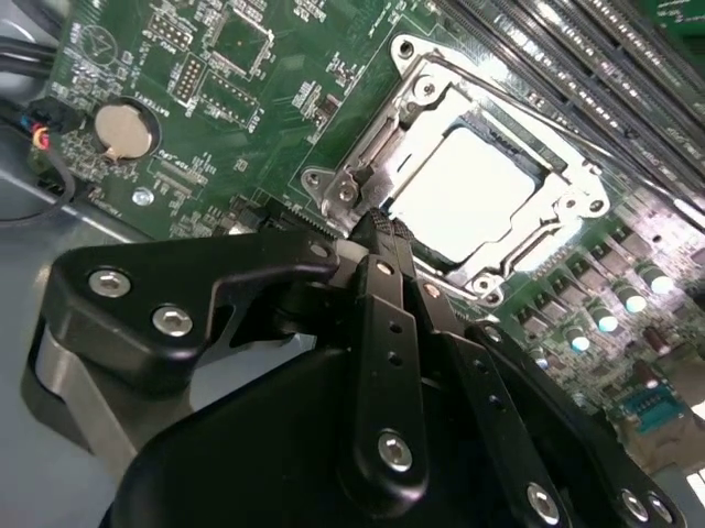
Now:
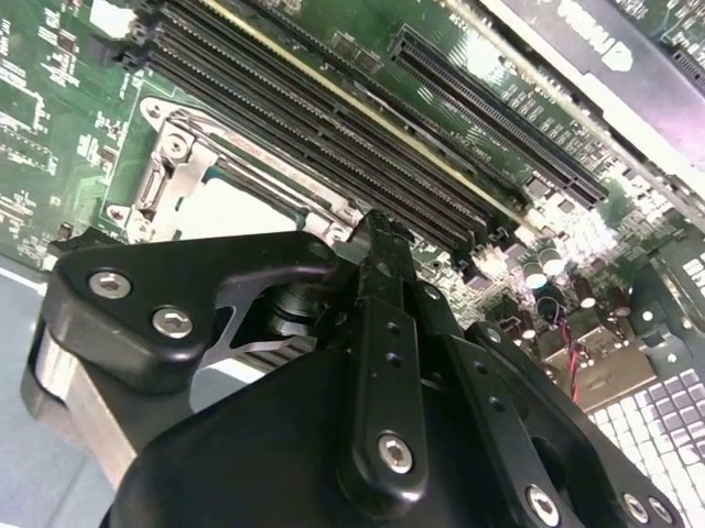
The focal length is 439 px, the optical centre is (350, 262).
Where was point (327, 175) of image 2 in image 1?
[582, 127]
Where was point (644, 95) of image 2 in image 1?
out of view
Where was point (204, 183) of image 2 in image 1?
[444, 136]
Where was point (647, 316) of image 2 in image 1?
out of view
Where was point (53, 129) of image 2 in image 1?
[272, 74]
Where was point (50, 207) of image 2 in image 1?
[231, 173]
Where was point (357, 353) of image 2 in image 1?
on the gripper
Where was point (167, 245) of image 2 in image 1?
on the gripper
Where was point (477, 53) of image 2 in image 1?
out of view
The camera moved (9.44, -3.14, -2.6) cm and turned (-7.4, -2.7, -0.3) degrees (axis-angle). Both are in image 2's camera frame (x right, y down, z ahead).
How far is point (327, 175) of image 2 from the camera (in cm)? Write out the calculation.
Same point in image 1: (582, 127)
Lens distortion: small
Corrected for the turn = (582, 127) rotated by (7.4, 2.7, 0.3) degrees = (623, 59)
Shift in x = 623 - 327 = 296 px
Pixels from centre = 623 - 350 = 273 px
Depth = (focal length * move right - pixels from centre * move ahead) / shift = (439 * 9.44 - 273 * (-2.6)) / 296 = (4144.16 - (-709.8)) / 296 = 4853.96 / 296 = 16.4 cm
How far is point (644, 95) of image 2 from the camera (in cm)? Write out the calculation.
Same point in image 1: out of view, so can't triangulate
Estimated depth ≈ 7.1 cm
